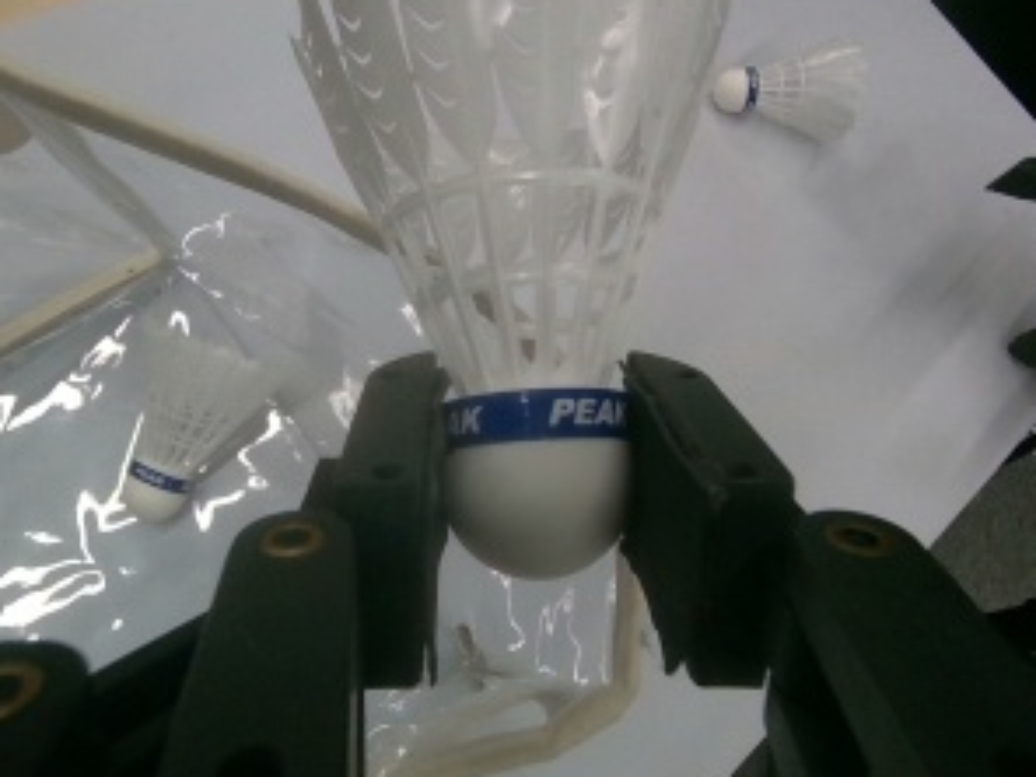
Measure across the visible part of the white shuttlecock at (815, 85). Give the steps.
Real size ≈ 6.4 cm
Opposite edges: (752, 67), (860, 99)
Apparent size = √((860 − 752)² + (99 − 67)²) = 113 px
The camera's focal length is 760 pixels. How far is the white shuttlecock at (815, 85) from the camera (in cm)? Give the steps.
Distance from the camera = focal length × real size / apparent size = 760 × 6.4 / 113 = 43.0 cm
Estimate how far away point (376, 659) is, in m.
0.078
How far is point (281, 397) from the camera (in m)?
0.352
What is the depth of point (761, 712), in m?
0.372
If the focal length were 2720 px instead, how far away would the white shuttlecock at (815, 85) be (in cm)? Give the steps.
Distance from the camera = focal length × real size / apparent size = 2720 × 6.4 / 113 = 154.1 cm
